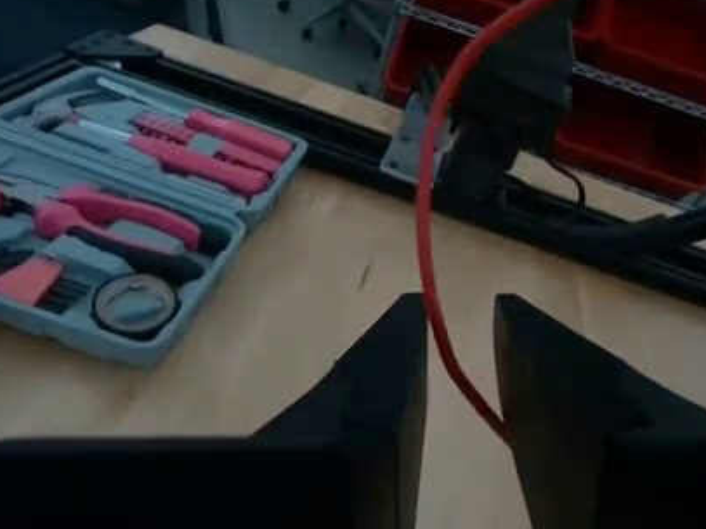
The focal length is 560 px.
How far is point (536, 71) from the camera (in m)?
0.414
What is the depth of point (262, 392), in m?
0.311
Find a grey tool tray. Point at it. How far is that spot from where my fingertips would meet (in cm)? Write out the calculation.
Where the fingertips would meet: at (461, 319), depth ≈ 11.0 cm
Grey tool tray: at (14, 115), depth ≈ 40.1 cm
Forward = object depth − fingertip depth = 40.1 − 11.0 = 29.1 cm
Right of the fingertips ≈ -29.5 cm
Down from the fingertips ≈ -9.6 cm
Total distance = √(forward² + right² + down²) = √(29.1² + (-29.5)² + (-9.6)²) = 42.5 cm
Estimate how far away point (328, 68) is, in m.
2.598
